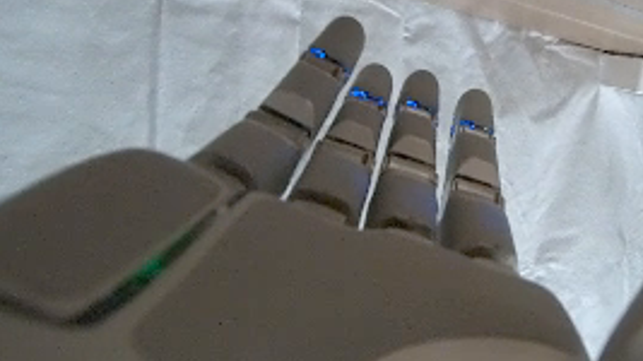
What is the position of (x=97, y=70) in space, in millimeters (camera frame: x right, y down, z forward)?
(-159, -81, 468)

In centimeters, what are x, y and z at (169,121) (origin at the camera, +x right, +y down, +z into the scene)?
(-11.5, -4.8, 49.3)

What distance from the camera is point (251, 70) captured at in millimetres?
501

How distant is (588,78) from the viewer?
2.080ft

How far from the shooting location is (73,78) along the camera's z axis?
46.3 cm

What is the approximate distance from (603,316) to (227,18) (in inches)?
24.13

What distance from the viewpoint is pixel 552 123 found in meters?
0.63

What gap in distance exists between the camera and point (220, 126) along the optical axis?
1.658ft

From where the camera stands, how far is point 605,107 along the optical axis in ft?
2.14

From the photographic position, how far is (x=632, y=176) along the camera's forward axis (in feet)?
2.27

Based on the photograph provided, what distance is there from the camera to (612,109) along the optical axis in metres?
0.66

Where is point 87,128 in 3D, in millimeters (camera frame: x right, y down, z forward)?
(-165, -41, 475)

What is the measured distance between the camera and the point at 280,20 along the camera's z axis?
1.634 ft
